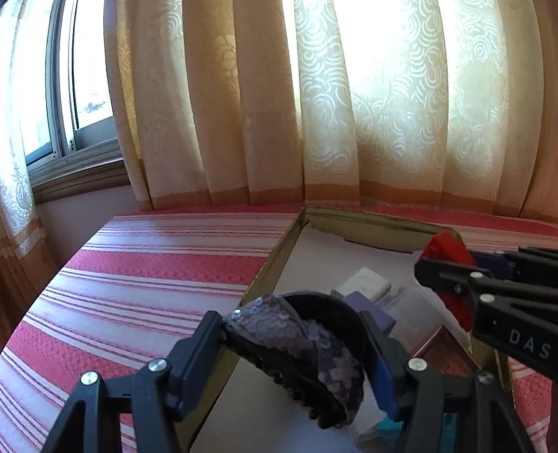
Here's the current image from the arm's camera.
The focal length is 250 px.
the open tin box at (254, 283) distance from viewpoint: 7.2in.
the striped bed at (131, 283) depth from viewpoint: 10.4in.
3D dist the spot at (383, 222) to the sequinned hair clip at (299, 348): 9.3in.
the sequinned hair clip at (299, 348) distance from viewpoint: 3.4in.
